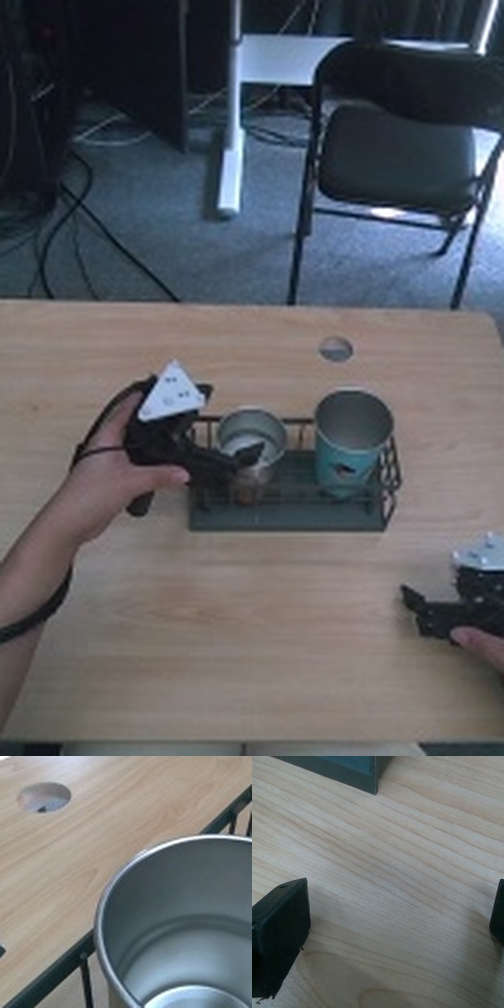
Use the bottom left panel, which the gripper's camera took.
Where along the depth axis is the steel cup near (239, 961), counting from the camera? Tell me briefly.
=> Somewhere near 17.1 cm.
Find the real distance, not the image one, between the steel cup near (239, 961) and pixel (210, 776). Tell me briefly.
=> Looks like 28.2 cm.
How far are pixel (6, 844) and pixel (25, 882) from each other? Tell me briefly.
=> About 5.0 cm.
